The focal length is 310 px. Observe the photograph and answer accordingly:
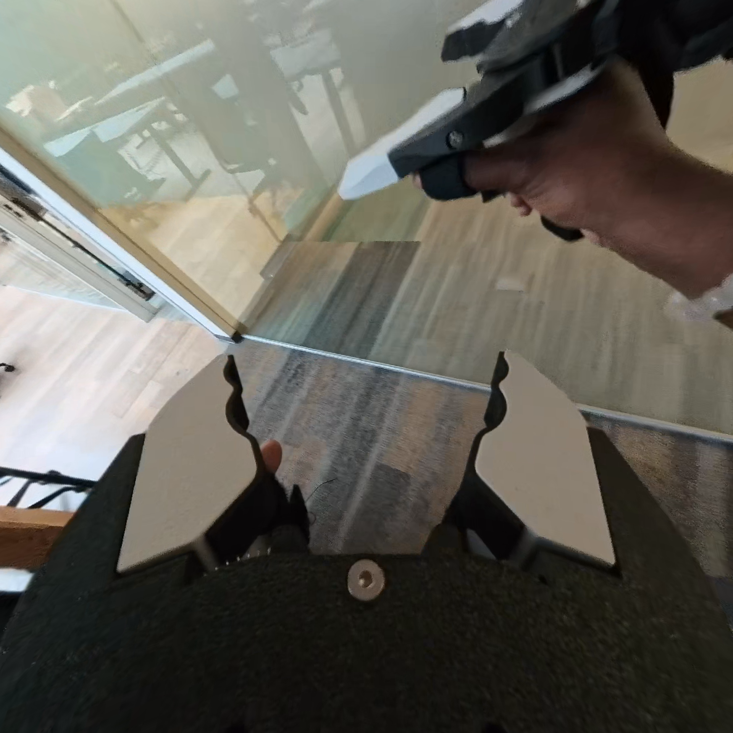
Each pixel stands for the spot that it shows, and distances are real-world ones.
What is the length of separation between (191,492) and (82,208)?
5.786ft

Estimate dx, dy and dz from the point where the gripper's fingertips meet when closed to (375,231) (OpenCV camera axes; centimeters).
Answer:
(6.1, -91.6, 196.9)

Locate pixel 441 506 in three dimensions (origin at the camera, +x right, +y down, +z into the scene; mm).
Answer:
(282, 521, 1148)

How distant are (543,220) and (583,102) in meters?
0.062

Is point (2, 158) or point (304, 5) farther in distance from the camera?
point (2, 158)

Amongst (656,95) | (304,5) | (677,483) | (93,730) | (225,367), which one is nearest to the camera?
(93,730)

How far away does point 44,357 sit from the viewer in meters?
2.872

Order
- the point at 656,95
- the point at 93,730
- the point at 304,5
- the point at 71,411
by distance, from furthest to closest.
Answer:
the point at 71,411
the point at 304,5
the point at 656,95
the point at 93,730

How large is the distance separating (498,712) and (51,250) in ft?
9.672

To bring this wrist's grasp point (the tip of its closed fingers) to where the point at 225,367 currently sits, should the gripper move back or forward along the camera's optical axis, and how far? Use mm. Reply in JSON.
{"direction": "back", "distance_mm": 35}

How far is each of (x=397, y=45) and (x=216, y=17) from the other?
325 mm

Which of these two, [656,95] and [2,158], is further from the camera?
[2,158]

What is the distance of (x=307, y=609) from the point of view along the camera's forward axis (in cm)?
4.6

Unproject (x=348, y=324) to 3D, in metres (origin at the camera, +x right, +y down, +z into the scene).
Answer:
(-0.105, -0.243, 1.773)

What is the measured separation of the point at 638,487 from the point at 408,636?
0.060 m

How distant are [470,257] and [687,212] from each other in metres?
1.737

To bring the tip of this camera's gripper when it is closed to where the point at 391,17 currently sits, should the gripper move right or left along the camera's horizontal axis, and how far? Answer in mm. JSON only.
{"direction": "right", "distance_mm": 36}

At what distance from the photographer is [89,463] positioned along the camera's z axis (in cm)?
189.7

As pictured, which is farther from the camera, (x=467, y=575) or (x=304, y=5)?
(x=304, y=5)

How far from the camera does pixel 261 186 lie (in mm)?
822

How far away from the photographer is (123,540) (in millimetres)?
60

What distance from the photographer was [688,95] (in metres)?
0.399

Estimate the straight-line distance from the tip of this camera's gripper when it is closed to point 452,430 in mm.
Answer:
1214

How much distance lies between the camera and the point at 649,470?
100.0 centimetres

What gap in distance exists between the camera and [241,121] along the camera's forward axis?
67.4 cm

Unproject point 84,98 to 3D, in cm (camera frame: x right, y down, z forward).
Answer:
(-72.6, -69.0, 79.1)

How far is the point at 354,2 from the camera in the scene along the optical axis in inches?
17.37
